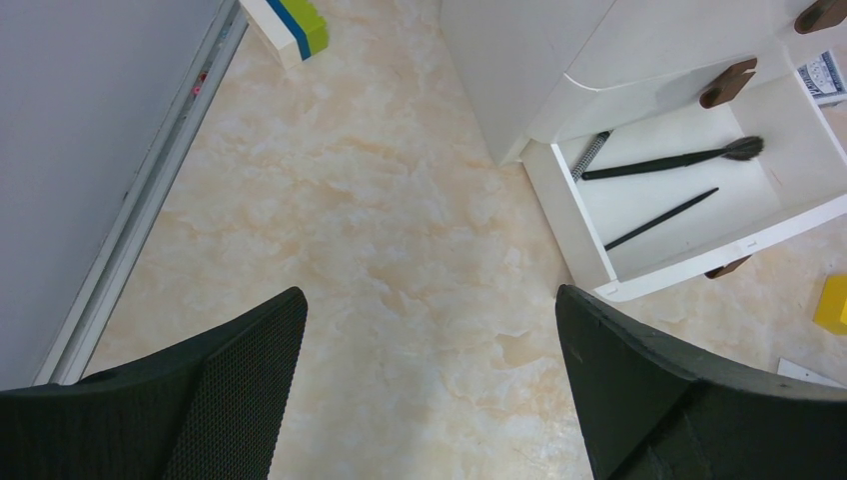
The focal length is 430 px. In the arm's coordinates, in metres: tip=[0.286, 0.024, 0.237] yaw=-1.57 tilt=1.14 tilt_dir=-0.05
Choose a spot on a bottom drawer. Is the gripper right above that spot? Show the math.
Bottom drawer: at (780, 195)
Spot straight below the gripper: (400, 333)
Gap right in the image ≈ 0.362 m
Gap up in the image ≈ 0.132 m
Image right, in the arm's axes = (cos(yaw), sin(yaw)) = (cos(-1.57), sin(-1.57)) = (0.001, -1.000)
Image up, in the arm's axes = (-sin(yaw), cos(yaw)) = (1.000, 0.001)
Move = gap right · image right + gap up · image up = 0.362 · (0.001, -1.000) + 0.132 · (1.000, 0.001) = (0.132, -0.362) m
Target = tip + move = (0.286, 0.024) + (0.132, -0.362) = (0.418, -0.338) m
Length of the move = √(0.132² + (-0.362)²) = 0.385 m
Lined up (within 0.02 m)? 0.385 ≥ 0.02, so no
